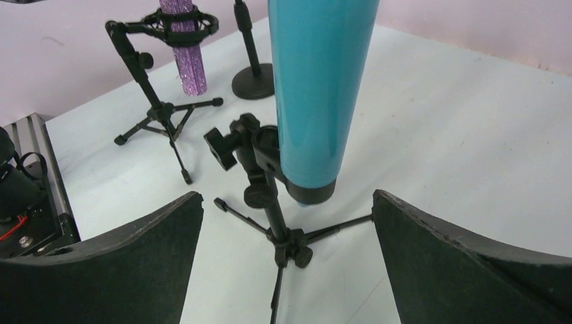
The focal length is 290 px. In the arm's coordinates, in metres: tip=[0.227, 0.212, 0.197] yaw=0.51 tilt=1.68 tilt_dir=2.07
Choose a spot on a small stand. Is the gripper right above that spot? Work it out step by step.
Small stand: at (251, 140)
Going straight down, the gripper lands at: (317, 316)
Gap right in the image ≈ -0.021 m
Gap up in the image ≈ 0.039 m
Image right, in the arm's axes = (cos(yaw), sin(yaw)) = (cos(0.51), sin(0.51)) = (0.873, 0.488)
Image up, in the arm's axes = (-sin(yaw), cos(yaw)) = (-0.488, 0.873)
Move = gap right × image right + gap up × image up = -0.021 × (0.873, 0.488) + 0.039 × (-0.488, 0.873) = (-0.037, 0.024) m
Goal = tip + move = (0.227, 0.212) + (-0.037, 0.024) = (0.190, 0.236) m
Distance to move = √((-0.037)² + 0.024²) = 0.044 m
Lined up (within 0.02 m)? 0.044 ≥ 0.02, so no
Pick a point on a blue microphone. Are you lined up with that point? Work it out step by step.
Blue microphone: at (320, 28)
Going straight down, the gripper lands at: (317, 316)
Gap right in the image ≈ 0.023 m
Gap up in the image ≈ -0.010 m (measured parallel to the ground, though from here the point appears above the landing spot)
Image right, in the arm's axes = (cos(yaw), sin(yaw)) = (cos(0.51), sin(0.51)) = (0.873, 0.488)
Image up, in the arm's axes = (-sin(yaw), cos(yaw)) = (-0.488, 0.873)
Move = gap right × image right + gap up × image up = 0.023 × (0.873, 0.488) + (-0.010) × (-0.488, 0.873) = (0.025, 0.002) m
Goal = tip + move = (0.227, 0.212) + (0.025, 0.002) = (0.252, 0.214) m
Distance to move = √(0.025² + 0.002²) = 0.025 m
Lined up (within 0.02 m)? 0.025 ≥ 0.02, so no
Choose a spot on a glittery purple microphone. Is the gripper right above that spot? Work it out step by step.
Glittery purple microphone: at (193, 60)
Going straight down, the gripper lands at: (317, 316)
Gap right in the image ≈ -0.144 m
Gap up in the image ≈ 0.302 m
Image right, in the arm's axes = (cos(yaw), sin(yaw)) = (cos(0.51), sin(0.51)) = (0.873, 0.488)
Image up, in the arm's axes = (-sin(yaw), cos(yaw)) = (-0.488, 0.873)
Move = gap right × image right + gap up × image up = -0.144 × (0.873, 0.488) + 0.302 × (-0.488, 0.873) = (-0.273, 0.193) m
Goal = tip + move = (0.227, 0.212) + (-0.273, 0.193) = (-0.046, 0.405) m
Distance to move = √((-0.273)² + 0.193²) = 0.334 m
Lined up (within 0.02 m)? 0.334 ≥ 0.02, so no
